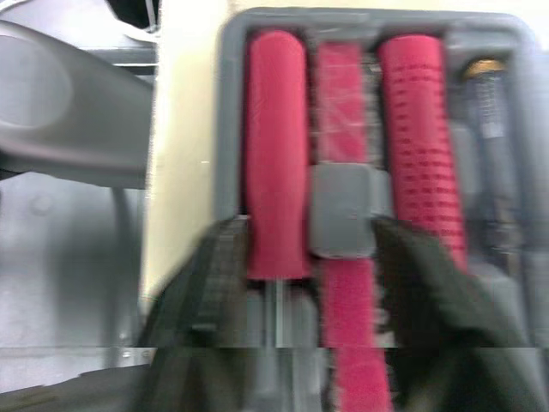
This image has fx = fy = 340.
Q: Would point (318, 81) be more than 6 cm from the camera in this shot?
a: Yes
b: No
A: a
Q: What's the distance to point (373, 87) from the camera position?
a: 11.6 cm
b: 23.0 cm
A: a
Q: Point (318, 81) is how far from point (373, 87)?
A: 2.0 cm.
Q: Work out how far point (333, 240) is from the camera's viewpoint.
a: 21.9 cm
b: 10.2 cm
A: b
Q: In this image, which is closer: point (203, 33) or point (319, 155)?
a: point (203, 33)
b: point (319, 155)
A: b
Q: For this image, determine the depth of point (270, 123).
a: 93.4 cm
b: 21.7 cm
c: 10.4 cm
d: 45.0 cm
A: c
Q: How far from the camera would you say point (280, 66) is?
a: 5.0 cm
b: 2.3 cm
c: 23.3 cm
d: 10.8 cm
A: d
